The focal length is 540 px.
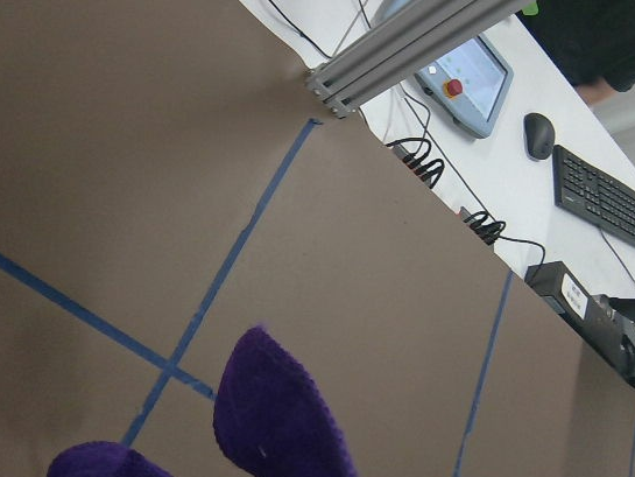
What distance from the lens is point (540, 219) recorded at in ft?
3.690

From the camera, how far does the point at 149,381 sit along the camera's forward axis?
49.5cm

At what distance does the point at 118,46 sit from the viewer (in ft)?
1.772

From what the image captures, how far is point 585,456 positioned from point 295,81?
737 mm

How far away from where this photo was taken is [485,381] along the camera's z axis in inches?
30.20

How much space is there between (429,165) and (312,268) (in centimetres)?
34.0

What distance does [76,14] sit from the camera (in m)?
0.520

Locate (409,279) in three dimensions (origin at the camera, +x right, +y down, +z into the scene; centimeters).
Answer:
(12.2, 5.4, 72.0)

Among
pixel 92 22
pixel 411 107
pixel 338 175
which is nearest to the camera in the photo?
pixel 92 22

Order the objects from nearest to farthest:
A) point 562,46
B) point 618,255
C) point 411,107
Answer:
point 411,107 < point 618,255 < point 562,46

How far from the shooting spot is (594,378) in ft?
3.072

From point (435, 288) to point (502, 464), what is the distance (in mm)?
261

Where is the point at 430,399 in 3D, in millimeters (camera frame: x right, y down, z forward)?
(145, 206, 700)

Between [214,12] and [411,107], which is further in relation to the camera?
[411,107]

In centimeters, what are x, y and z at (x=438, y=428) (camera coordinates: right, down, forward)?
(15.4, 24.2, 69.8)

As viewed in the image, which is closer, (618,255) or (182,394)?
(182,394)

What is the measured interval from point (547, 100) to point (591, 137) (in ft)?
0.627

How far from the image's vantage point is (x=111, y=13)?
54.2 cm

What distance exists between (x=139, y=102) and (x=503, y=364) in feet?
2.006

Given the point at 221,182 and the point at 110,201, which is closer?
the point at 110,201

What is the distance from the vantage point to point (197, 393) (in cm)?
51.9

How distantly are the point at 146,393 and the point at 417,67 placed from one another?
1.418 ft

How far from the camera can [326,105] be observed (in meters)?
0.690
